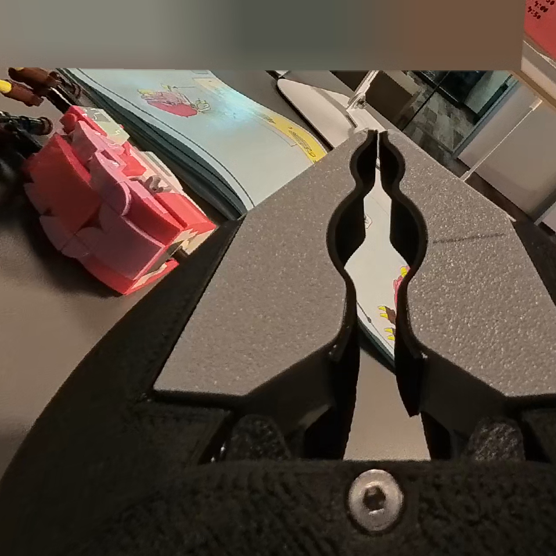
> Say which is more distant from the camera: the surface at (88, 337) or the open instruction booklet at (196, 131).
open instruction booklet at (196, 131)
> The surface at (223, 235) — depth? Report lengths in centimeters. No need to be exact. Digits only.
10
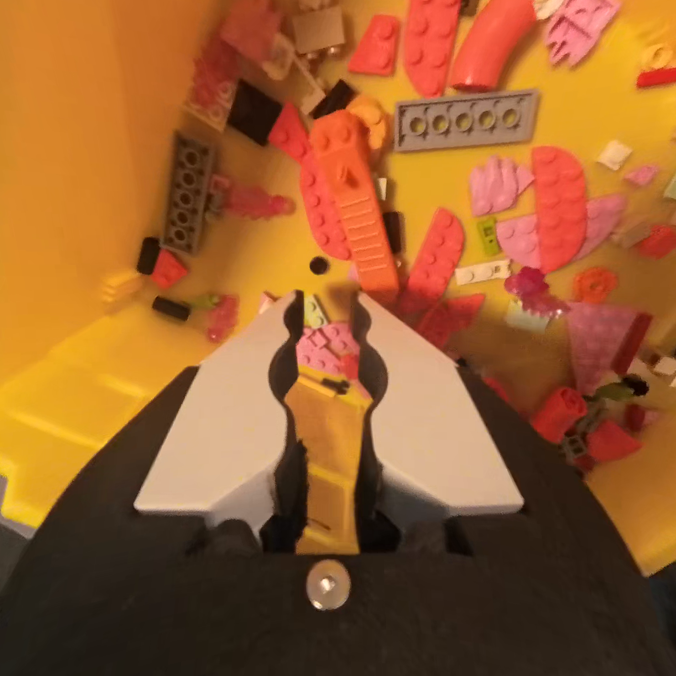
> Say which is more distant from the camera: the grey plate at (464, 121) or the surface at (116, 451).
grey plate at (464, 121)
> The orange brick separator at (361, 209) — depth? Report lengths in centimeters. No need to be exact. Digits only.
14
